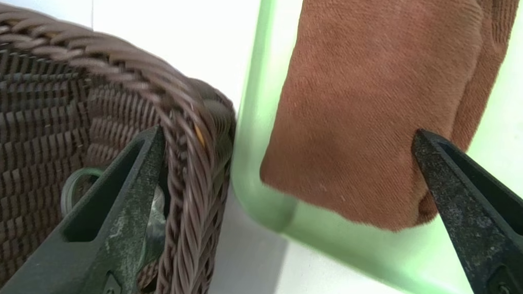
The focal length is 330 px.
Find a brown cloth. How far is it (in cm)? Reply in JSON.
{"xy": [403, 36], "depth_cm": 11.5}
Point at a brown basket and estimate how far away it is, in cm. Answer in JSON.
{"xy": [53, 91], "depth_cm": 24.7}
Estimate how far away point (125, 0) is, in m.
0.260
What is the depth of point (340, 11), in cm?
11.9
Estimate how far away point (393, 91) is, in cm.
12.1
